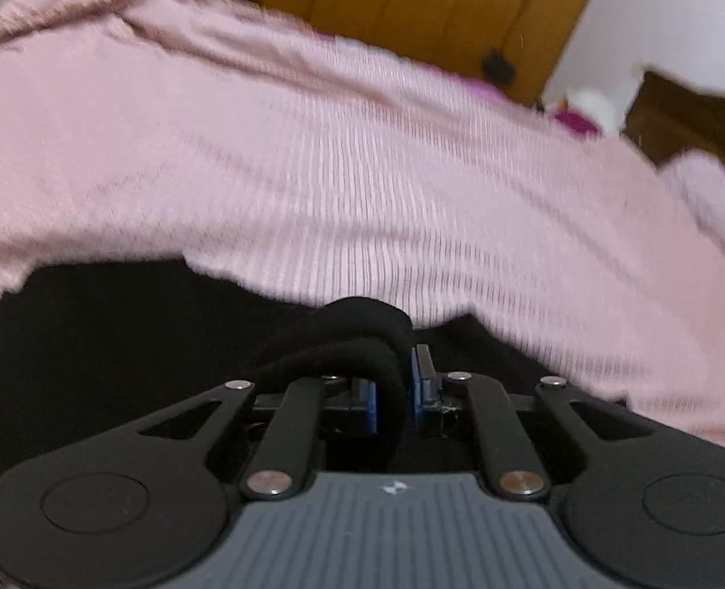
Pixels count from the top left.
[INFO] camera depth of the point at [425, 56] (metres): 2.4
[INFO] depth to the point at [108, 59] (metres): 0.5
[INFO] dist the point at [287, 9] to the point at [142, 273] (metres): 2.7
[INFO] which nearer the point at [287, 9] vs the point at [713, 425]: point at [713, 425]
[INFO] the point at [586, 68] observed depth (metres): 2.2
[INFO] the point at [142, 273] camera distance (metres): 0.3
